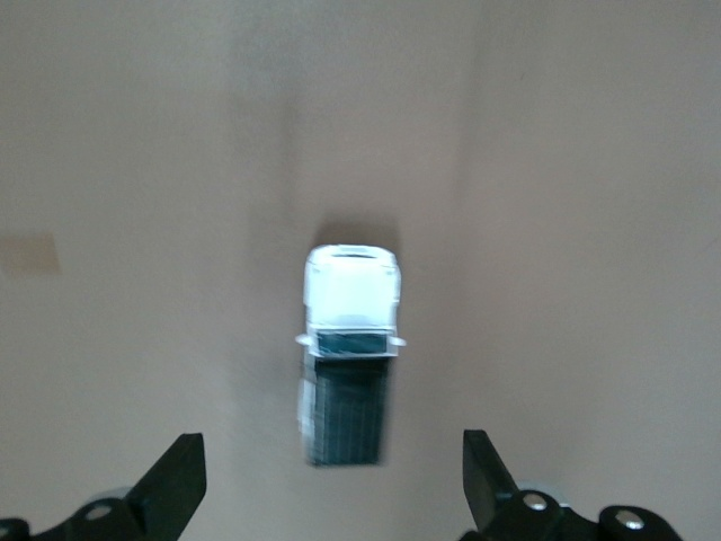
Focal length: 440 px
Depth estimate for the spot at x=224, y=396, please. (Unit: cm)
27.7cm
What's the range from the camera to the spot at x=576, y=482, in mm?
337mm
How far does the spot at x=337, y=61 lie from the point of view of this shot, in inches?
8.9in
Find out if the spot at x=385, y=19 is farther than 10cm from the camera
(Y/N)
Y
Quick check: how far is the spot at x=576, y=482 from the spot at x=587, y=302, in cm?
15.2cm
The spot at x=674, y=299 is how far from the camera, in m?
0.296m
